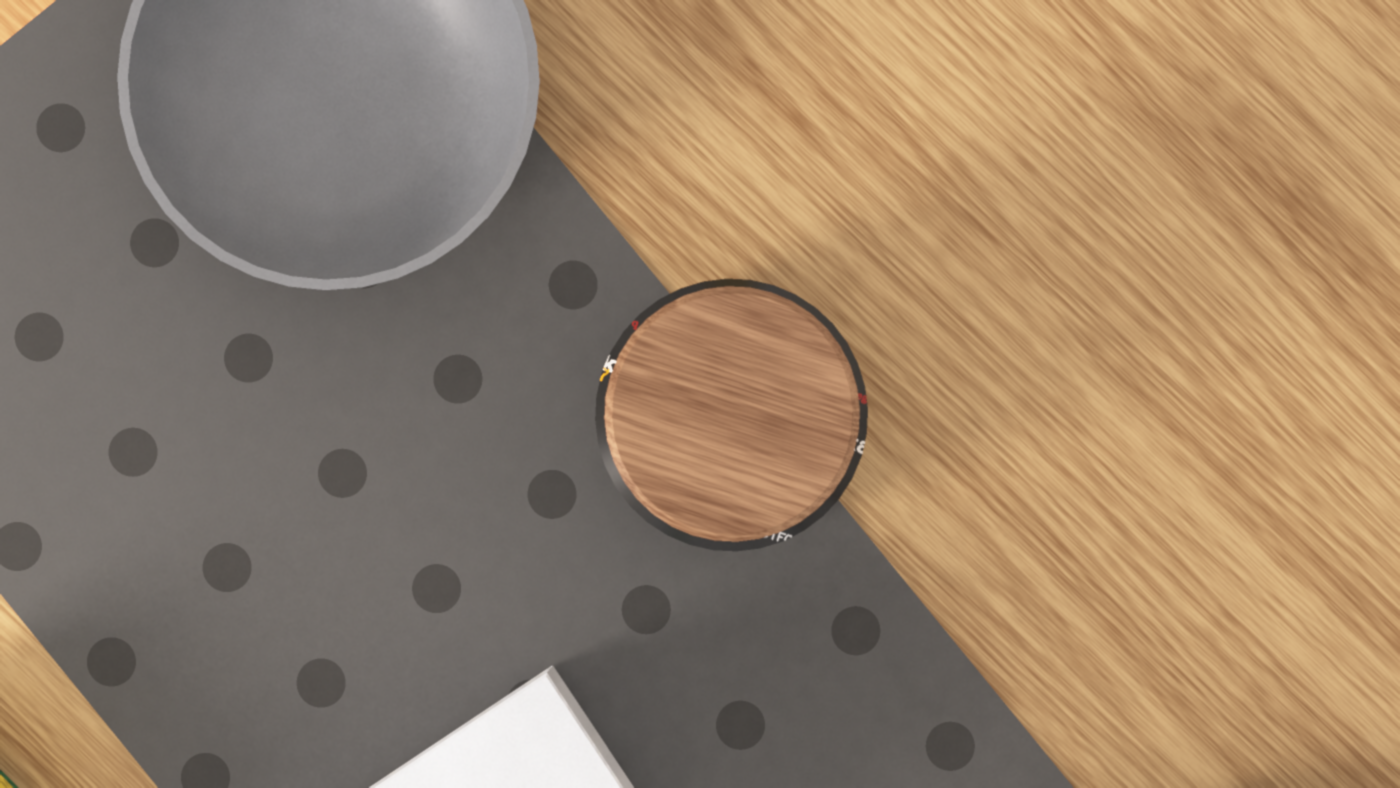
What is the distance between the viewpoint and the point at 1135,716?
1278mm

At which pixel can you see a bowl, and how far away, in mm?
(328, 127), 1277 mm

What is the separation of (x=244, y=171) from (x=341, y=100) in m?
0.035

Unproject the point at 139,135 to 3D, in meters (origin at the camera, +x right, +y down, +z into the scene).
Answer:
(-0.160, -0.074, 1.248)

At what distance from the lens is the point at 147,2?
1.249m

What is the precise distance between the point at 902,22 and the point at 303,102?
177 mm

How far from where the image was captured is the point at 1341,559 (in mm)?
1279

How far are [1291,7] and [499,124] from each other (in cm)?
23.5

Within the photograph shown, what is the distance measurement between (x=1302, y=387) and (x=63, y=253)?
36.4 cm

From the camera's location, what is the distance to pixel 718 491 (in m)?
1.149

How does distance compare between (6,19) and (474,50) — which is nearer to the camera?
(474,50)

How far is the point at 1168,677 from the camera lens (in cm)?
127.9

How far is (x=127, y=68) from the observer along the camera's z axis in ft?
4.091

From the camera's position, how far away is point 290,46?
1.277 m

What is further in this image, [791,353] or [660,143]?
[660,143]

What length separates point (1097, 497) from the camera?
1.280 meters

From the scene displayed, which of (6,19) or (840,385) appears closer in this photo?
(840,385)

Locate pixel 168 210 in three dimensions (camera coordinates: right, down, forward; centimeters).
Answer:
(-15.1, -5.2, 124.6)
